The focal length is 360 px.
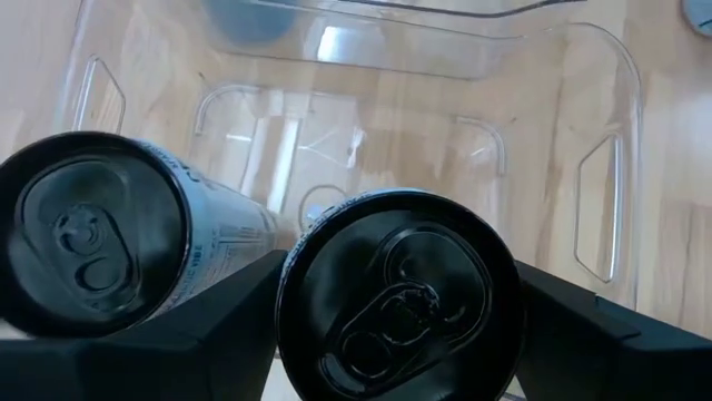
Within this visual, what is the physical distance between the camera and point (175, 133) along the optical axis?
0.839 ft

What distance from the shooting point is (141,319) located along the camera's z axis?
0.300 ft

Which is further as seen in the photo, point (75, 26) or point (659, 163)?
point (659, 163)

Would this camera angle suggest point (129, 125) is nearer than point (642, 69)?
Yes

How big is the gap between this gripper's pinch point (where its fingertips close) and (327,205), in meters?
0.15

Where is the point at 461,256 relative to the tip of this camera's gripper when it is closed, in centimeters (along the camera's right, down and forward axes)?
(1.4, -0.7, -2.6)

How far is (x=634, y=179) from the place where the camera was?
0.926 feet

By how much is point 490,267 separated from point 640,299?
0.879 ft

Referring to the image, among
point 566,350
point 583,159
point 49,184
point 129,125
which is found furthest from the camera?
point 583,159

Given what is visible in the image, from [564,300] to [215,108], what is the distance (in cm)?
25.4

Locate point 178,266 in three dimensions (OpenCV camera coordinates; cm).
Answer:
(-4.7, 1.6, 9.3)

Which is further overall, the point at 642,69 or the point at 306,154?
the point at 642,69

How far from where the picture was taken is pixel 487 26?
0.939 feet

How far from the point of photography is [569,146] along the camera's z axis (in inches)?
11.05

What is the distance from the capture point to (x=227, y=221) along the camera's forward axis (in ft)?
0.40

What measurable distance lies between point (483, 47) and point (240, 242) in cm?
24.7

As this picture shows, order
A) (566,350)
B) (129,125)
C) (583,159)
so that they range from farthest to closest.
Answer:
(583,159)
(129,125)
(566,350)

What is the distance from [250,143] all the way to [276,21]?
9.4 centimetres

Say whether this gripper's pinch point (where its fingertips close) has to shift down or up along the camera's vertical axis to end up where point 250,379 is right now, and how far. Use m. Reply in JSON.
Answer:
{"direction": "down", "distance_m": 0.019}

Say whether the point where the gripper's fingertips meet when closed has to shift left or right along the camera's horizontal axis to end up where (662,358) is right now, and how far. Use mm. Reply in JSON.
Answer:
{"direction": "right", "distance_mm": 33}

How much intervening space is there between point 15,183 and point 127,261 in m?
0.04

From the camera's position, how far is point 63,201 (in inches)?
3.65

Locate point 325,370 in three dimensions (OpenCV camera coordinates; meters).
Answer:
(-0.008, 0.037, 0.080)

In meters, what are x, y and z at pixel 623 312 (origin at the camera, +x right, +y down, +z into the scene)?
(0.050, 0.020, 0.067)

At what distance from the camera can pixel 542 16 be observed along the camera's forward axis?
0.957 ft

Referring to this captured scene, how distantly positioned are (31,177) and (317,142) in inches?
7.25

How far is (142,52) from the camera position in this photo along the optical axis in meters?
0.26
